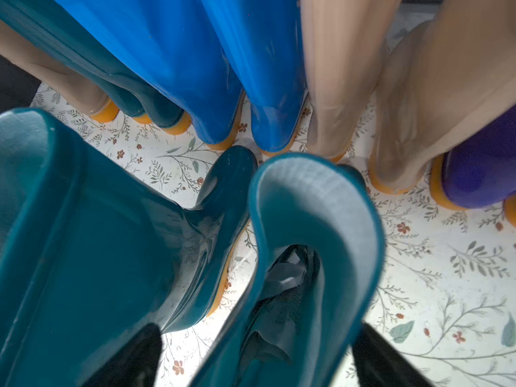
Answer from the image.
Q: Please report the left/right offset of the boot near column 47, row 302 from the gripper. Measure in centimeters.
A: Just about 9.7 centimeters to the left.
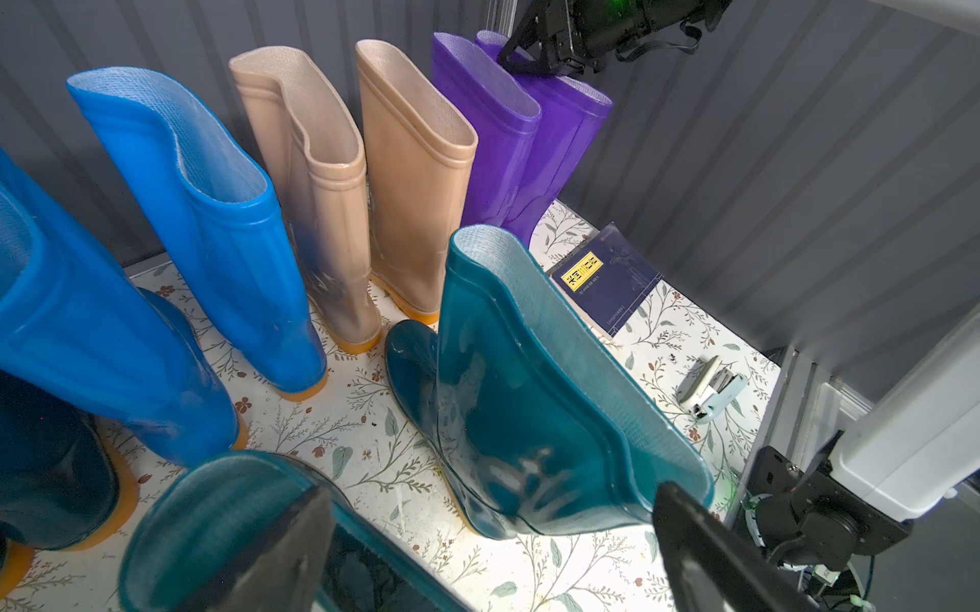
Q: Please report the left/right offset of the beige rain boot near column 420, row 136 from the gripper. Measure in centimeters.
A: Just about 5.5 centimeters to the left.
